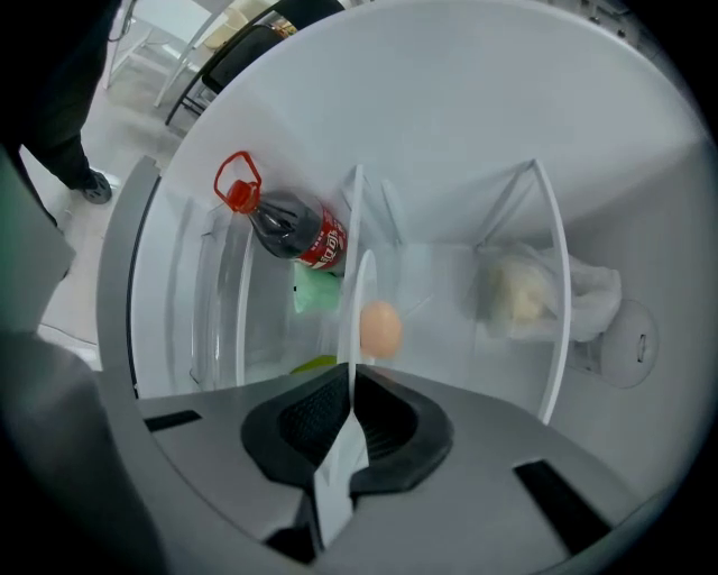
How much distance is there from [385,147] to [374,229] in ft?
0.641

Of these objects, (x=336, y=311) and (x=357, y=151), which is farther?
(x=336, y=311)

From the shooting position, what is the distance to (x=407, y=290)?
40.0 cm

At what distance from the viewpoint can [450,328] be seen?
359 millimetres

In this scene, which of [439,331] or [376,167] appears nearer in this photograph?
[376,167]

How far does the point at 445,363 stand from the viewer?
0.352 metres

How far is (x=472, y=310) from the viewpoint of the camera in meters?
0.347

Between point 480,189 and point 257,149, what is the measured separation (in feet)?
0.930

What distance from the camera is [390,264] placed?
16.27 inches

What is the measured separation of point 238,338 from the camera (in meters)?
0.216

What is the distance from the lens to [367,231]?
1.160 feet

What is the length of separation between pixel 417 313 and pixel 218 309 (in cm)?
40.0

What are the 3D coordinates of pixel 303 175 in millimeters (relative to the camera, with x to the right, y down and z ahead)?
(-74, -145, 198)

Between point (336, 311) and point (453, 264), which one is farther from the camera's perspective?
point (336, 311)

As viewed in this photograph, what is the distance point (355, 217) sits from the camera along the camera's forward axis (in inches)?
6.68

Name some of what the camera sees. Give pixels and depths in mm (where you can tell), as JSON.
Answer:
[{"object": "plate", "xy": [362, 281]}, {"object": "white bag", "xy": [527, 285]}, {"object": "egg", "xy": [380, 329], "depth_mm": 141}]

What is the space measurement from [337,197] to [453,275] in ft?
1.016

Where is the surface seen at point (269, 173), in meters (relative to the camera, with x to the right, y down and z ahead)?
(-0.120, -0.149, 0.189)
